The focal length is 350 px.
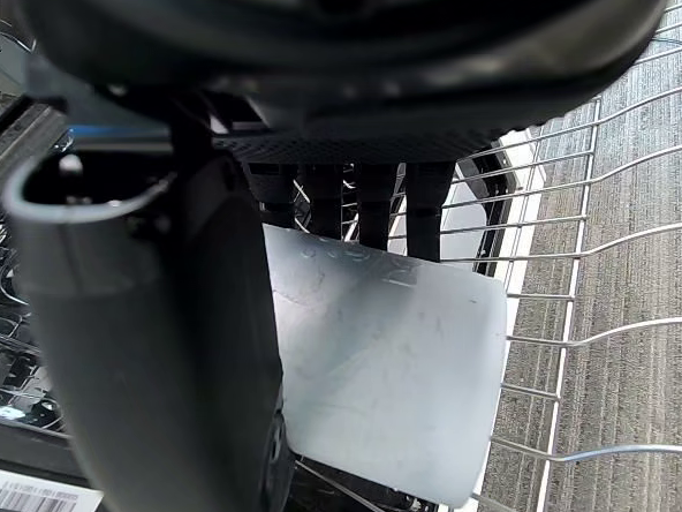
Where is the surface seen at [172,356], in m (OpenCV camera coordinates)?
(-0.023, 0.014, 0.048)

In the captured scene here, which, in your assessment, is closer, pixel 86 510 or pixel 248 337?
pixel 248 337

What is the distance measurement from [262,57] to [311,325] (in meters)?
0.068

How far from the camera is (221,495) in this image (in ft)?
0.199

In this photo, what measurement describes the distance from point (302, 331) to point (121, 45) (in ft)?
0.235

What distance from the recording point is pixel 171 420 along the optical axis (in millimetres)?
51

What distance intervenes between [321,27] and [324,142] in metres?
0.035

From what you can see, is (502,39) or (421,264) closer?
(502,39)

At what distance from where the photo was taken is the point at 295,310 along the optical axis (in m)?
0.098

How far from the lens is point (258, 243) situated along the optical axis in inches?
2.67

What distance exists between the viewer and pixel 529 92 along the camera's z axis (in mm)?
51

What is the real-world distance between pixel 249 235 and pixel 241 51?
30 mm

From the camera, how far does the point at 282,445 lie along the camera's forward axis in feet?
0.268

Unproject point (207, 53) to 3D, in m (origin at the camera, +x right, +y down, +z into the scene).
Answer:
(-0.017, -0.025, 0.044)

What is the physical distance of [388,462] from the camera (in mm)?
83

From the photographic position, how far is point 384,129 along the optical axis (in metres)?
0.062

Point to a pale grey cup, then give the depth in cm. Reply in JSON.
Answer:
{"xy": [391, 373], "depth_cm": 8.9}
